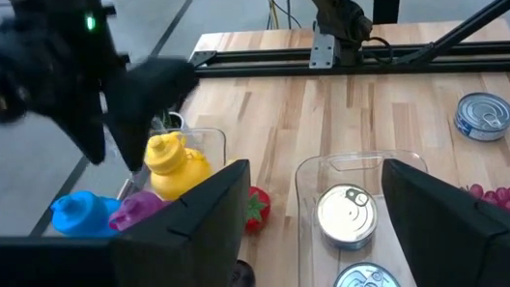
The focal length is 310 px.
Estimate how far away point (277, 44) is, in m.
0.79
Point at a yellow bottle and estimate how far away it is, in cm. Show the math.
Position in the image: (178, 165)
Edge pixels: (151, 176), (193, 149)
Size in the image = √((193 − 151)² + (176 − 149)²) = 50 px
Physical size ≈ 6.2 cm
Distance from the camera = focal length × physical size ÷ size in the image = 310 × 6.2 ÷ 50 = 38.4 cm
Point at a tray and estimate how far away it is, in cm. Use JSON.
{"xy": [354, 167], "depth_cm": 52.9}
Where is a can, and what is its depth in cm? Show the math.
Position in the image: (346, 211)
Edge pixels: (346, 185), (346, 249)
Size in the image = 249 − 185 = 64 px
Physical size ≈ 8.7 cm
Distance from the camera = focal length × physical size ÷ size in the image = 310 × 8.7 ÷ 64 = 42.1 cm
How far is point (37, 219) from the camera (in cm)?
160.7
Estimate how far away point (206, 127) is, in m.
0.65
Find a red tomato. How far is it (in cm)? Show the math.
Position in the image: (258, 210)
Edge pixels: (255, 232), (261, 190)
Size in the image = √((261 − 255)² + (232 − 190)²) = 42 px
Physical size ≈ 6.0 cm
Distance from the camera = focal length × physical size ÷ size in the image = 310 × 6.0 ÷ 42 = 44.3 cm
